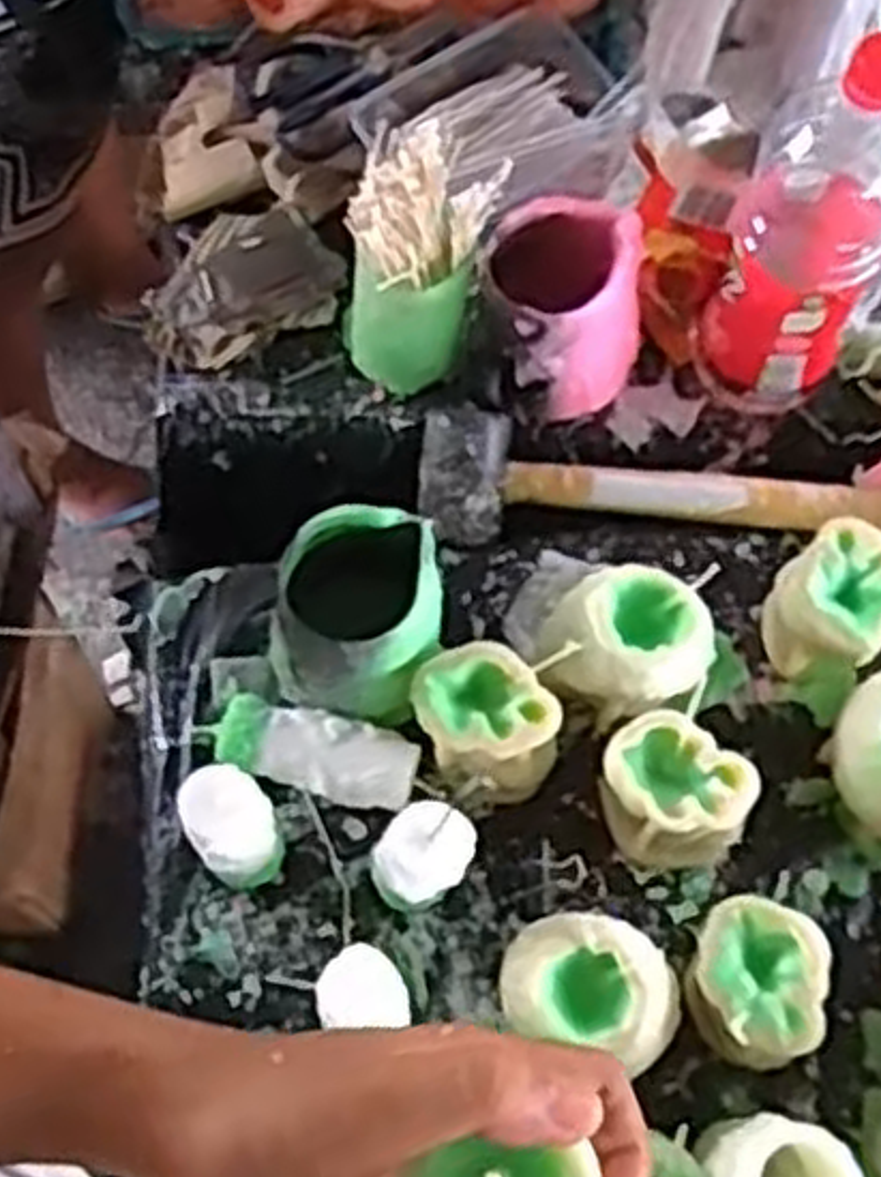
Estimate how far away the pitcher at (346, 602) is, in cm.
74.9
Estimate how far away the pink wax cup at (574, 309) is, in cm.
81.1
